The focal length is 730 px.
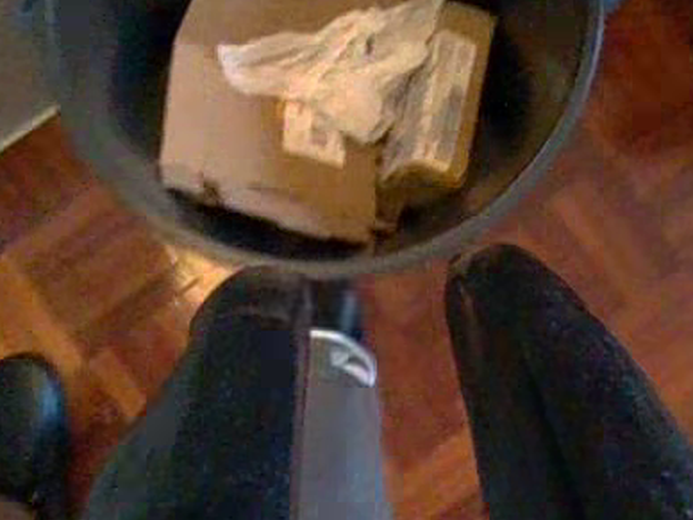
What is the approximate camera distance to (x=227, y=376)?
0.220ft

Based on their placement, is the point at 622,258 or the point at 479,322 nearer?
the point at 479,322

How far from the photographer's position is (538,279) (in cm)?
8.3

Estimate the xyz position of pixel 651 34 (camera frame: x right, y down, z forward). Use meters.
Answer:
(0.285, -0.210, 0.655)

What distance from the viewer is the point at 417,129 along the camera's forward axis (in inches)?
17.32

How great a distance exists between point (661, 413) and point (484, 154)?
0.39m

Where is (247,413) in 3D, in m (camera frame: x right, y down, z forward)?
(-0.009, 0.013, 0.063)

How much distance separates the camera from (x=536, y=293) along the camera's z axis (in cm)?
8.0

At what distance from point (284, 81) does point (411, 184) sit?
0.10m

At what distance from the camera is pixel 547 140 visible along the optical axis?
37.3cm

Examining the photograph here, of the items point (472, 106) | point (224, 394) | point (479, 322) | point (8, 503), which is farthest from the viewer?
point (8, 503)

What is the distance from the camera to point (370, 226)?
45.9 centimetres

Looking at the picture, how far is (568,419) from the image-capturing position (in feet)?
0.20

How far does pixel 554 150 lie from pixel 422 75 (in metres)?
0.12

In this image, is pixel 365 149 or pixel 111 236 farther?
pixel 111 236

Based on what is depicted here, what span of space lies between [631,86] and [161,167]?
457mm

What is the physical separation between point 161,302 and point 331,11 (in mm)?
332

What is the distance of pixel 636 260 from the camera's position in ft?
2.21

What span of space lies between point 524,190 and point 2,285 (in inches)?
20.81

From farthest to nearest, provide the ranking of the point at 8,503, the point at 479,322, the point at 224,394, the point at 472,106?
the point at 8,503, the point at 472,106, the point at 479,322, the point at 224,394

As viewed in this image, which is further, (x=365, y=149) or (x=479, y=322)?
(x=365, y=149)

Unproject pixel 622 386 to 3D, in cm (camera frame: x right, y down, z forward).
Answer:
(2.5, 1.2, 6.5)

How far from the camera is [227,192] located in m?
0.44
